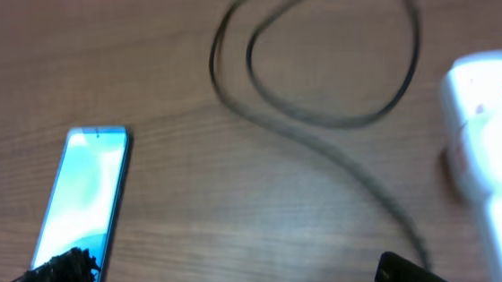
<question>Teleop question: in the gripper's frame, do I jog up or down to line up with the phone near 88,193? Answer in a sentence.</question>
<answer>In the gripper's frame, the vertical direction toward the phone near 88,193 is down.</answer>
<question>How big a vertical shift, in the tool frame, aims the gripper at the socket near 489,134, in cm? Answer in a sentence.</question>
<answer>The vertical component of the socket near 489,134's offset from the gripper axis, in the wrist image, is 1.2 cm up.</answer>
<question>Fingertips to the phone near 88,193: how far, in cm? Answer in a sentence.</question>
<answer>The phone near 88,193 is located 23.7 cm from the end effector's fingertips.</answer>
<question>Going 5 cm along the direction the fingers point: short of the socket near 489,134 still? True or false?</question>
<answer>true</answer>
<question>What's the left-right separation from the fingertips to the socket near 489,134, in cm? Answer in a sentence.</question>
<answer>Compared with the fingertips, the socket near 489,134 sits off to the side by 15.5 cm to the right.</answer>
